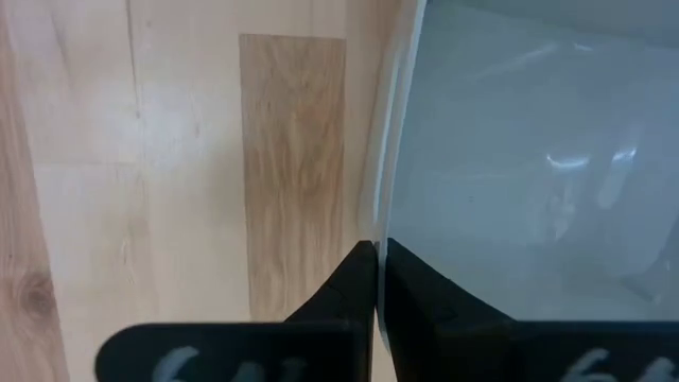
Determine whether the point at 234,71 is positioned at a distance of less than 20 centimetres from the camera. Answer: Yes.
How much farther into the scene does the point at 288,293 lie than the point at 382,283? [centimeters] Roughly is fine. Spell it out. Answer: Eight centimetres.
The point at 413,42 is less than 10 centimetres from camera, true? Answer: No.
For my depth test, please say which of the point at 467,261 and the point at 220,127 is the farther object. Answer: The point at 467,261.
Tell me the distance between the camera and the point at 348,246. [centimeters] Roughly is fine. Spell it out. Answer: Seventeen centimetres.
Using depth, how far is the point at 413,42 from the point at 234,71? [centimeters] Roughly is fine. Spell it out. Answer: Eight centimetres.
